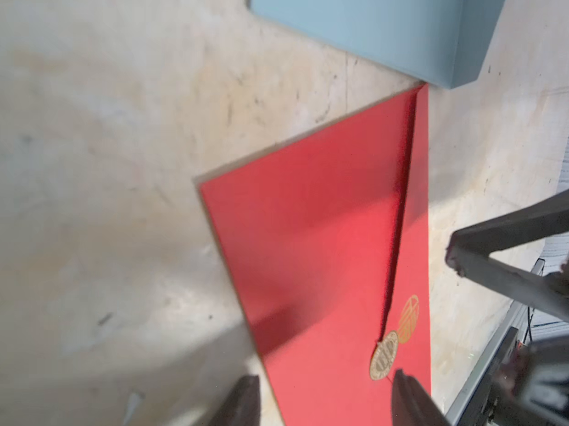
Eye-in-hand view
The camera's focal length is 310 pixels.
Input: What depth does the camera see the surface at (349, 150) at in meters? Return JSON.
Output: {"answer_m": 0.100}
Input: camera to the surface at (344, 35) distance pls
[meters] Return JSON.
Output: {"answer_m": 0.086}
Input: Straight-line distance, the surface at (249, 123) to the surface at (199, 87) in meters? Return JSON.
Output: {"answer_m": 0.014}
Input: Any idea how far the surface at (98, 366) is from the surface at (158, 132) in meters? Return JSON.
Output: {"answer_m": 0.045}
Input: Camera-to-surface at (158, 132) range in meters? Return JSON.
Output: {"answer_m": 0.063}
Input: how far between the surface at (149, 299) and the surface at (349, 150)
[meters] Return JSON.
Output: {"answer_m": 0.070}
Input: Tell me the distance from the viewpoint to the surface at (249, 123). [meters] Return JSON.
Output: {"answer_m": 0.075}
